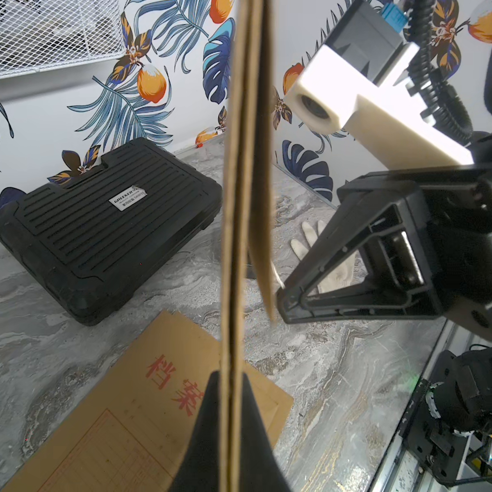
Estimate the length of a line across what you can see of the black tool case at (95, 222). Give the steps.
True span ≈ 35.7 cm
Endpoints: (36, 279), (169, 153)
Apparent span = √((169 − 36)² + (279 − 153)²) = 183 px
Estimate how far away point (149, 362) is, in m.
0.435
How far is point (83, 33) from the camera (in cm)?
37.5
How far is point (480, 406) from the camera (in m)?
0.354
